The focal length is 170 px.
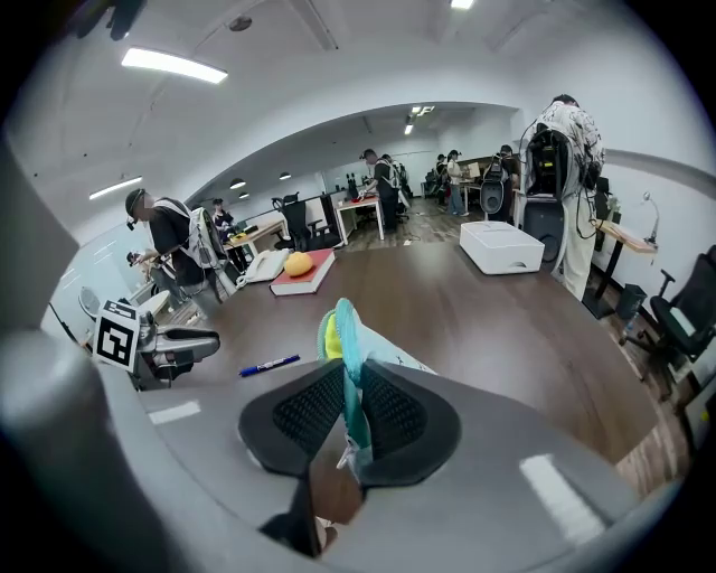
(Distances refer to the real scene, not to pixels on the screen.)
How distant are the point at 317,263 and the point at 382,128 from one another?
6234 mm

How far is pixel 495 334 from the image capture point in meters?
0.267

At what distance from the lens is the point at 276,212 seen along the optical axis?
2827 millimetres

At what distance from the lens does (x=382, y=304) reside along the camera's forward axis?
424mm

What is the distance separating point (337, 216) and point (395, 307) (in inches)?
109.19

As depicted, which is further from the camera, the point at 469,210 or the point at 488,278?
the point at 469,210

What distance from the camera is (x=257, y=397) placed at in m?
0.051

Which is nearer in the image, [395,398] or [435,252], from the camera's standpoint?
[395,398]

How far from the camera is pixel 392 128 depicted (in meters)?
4.384

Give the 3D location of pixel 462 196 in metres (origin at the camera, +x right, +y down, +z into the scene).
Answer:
(2.847, -2.251, 3.862)

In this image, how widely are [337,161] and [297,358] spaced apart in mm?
5910

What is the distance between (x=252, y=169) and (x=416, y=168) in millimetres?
5388

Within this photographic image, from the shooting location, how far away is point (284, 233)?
290.4 cm

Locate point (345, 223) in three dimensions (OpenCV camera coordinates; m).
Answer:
(-0.249, -1.150, 3.338)

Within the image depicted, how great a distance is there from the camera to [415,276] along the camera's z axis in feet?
1.638

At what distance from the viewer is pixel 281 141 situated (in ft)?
7.605

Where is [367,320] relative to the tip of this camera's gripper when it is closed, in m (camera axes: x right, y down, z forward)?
(0.031, 0.042, 0.278)

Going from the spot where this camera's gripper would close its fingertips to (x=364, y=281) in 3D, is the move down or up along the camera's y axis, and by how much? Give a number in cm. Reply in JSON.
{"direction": "up", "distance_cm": 4.7}

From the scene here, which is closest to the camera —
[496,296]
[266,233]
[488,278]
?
[496,296]

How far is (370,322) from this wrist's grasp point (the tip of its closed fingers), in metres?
0.276

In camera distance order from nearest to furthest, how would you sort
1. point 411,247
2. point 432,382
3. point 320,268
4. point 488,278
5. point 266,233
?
point 432,382
point 488,278
point 320,268
point 411,247
point 266,233

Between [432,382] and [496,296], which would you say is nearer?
[432,382]

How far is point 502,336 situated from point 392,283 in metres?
0.313

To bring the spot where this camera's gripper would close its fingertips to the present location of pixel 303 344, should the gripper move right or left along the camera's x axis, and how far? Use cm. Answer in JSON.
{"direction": "left", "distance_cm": 11.4}

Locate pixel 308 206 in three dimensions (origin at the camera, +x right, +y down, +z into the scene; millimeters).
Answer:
(-825, -1230, 2648)

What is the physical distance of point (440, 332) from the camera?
0.308 meters

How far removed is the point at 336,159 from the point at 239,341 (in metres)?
5.850
